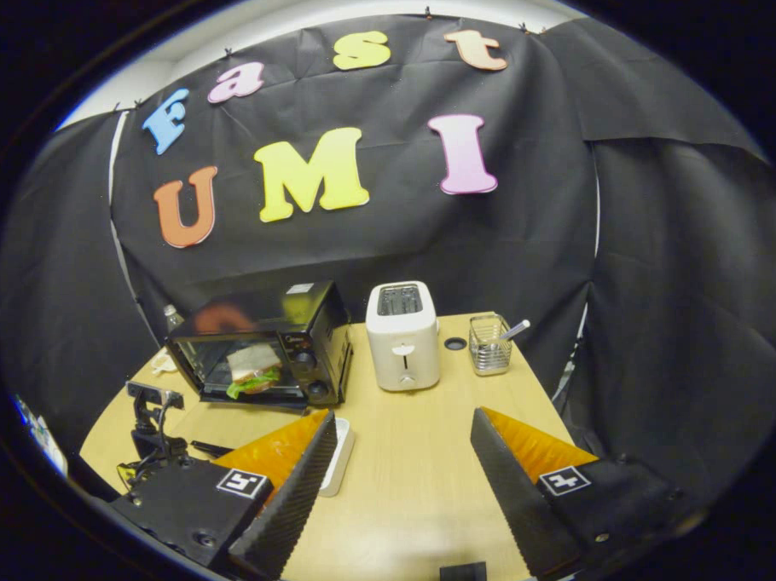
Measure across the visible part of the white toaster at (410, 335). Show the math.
Actual size ≈ 11.6 cm
Edges: (368, 340), (437, 332)
Size in the image = √((437 − 368)² + (340 − 332)²) = 69 px
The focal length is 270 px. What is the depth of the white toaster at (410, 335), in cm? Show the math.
Distance from the camera = focal length × actual size / size in the image = 270 × 11.6 / 69 = 45.4 cm
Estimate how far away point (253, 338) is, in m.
0.403
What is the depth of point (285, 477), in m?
0.076
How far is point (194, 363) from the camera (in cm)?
46.3
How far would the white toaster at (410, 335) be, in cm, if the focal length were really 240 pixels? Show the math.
Distance from the camera = focal length × actual size / size in the image = 240 × 11.6 / 69 = 40.3 cm
